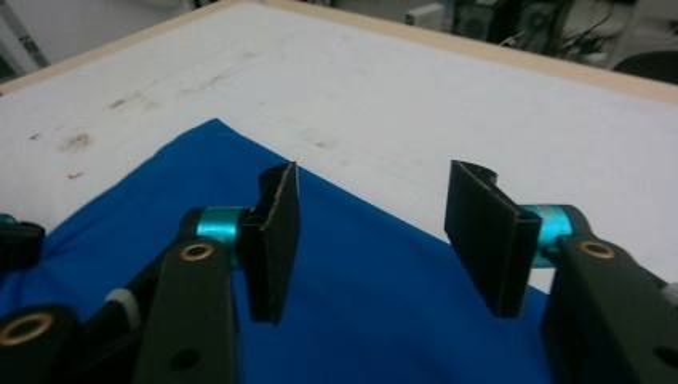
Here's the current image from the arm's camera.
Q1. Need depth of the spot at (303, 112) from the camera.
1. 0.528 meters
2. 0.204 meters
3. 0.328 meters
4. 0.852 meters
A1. 3.

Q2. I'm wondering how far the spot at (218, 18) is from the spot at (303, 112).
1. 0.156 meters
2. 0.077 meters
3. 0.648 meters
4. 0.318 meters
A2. 4.

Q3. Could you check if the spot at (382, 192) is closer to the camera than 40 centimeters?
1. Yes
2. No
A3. 1.

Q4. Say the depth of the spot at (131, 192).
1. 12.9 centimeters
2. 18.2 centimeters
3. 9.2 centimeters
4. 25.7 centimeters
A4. 4.

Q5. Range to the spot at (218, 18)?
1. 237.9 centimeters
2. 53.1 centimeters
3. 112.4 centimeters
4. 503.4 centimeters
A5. 2.

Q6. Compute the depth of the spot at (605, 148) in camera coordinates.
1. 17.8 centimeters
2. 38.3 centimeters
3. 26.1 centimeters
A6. 3.

